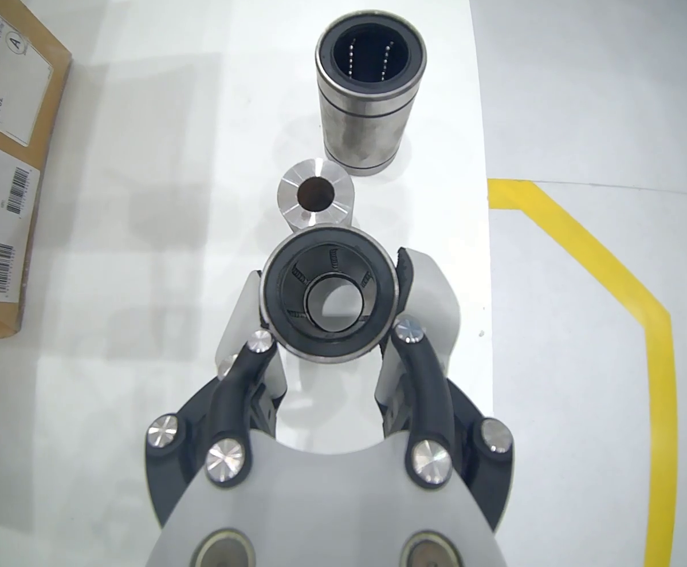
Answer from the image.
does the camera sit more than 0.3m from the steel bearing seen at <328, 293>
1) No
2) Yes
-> 1) No
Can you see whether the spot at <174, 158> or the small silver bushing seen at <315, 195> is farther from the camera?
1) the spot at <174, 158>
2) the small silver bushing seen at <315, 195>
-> 1) the spot at <174, 158>
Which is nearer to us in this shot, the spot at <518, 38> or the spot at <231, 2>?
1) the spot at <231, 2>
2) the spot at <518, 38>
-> 1) the spot at <231, 2>
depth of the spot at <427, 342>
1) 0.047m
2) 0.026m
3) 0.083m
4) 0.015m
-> 3) 0.083m
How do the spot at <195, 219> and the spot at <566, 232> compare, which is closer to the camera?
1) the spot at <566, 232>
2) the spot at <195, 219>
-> 2) the spot at <195, 219>
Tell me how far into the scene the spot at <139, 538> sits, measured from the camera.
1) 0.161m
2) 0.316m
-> 1) 0.161m
